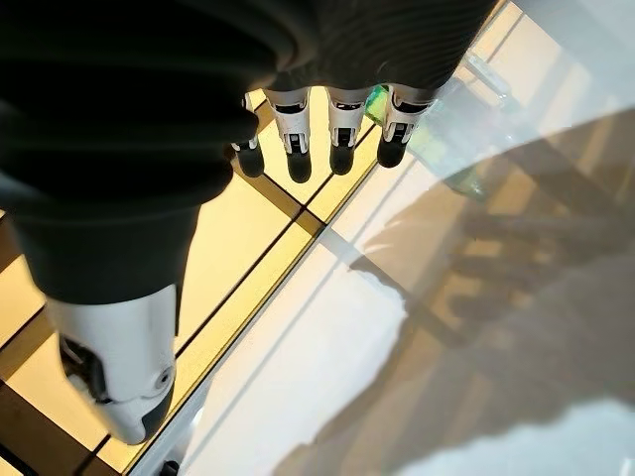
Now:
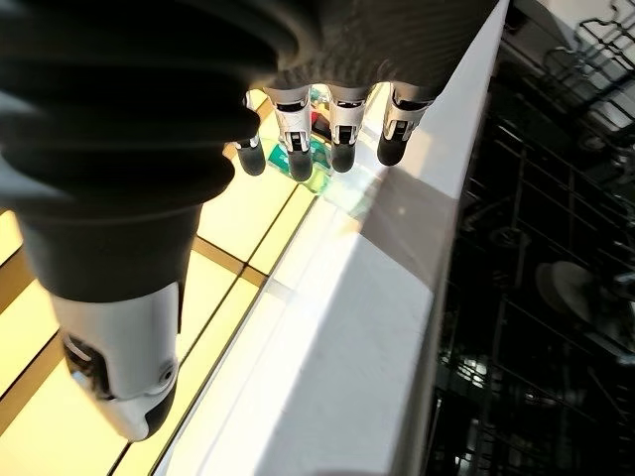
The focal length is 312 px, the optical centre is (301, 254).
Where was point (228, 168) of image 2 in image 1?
on the gripper
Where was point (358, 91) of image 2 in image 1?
on the gripper
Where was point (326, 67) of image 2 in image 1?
on the gripper
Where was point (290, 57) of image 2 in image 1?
on the gripper
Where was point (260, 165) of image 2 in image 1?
on the gripper
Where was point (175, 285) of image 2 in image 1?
on the gripper
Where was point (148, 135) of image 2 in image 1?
on the gripper
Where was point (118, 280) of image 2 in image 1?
on the gripper
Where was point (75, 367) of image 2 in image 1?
on the gripper
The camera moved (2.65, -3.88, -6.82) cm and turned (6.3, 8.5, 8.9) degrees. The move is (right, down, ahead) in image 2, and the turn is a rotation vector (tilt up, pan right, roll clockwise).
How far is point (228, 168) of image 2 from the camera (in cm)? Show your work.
In image 1: it moves with the camera, so can't triangulate
Estimated depth ~ 6.3 cm
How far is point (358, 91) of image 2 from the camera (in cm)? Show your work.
In image 1: it moves with the camera, so can't triangulate
Estimated depth ~ 12.4 cm
